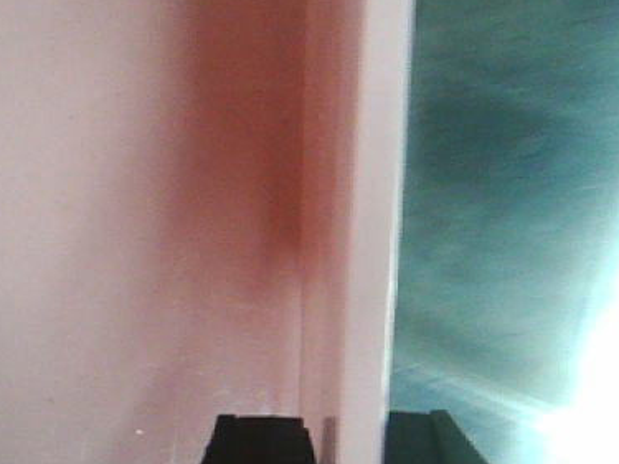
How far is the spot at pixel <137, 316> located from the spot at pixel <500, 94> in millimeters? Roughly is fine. As the crow flies, the spot at pixel <137, 316> to the spot at pixel <500, 94> is 108 millimetres.
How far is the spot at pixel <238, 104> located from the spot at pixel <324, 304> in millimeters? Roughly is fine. As the crow flies, the spot at pixel <238, 104> to the spot at pixel <324, 304> is 44 millimetres.
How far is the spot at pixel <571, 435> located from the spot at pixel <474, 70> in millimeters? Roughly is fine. As the crow flies, the spot at pixel <571, 435> to the spot at pixel <474, 70> is 109 millimetres.
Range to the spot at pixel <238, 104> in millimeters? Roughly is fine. The range from the camera to the spot at pixel <238, 104> is 165 millimetres.
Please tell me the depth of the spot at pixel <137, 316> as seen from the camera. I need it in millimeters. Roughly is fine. The spot at pixel <137, 316> sits 169 millimetres from the camera.
